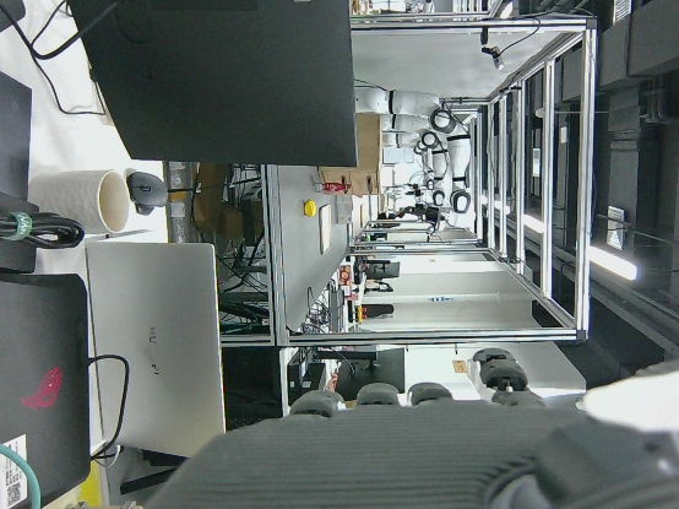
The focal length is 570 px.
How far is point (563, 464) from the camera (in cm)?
8.2
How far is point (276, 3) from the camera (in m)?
0.638
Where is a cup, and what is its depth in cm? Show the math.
Location: (91, 196)
Opposite edges: (79, 171), (79, 221)
Size in pixels = 221 - 171 = 50 px
True size ≈ 6.2 cm
Depth = focal length * true size / size in pixels = 570 * 6.2 / 50 = 70.7 cm
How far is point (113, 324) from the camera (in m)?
0.826
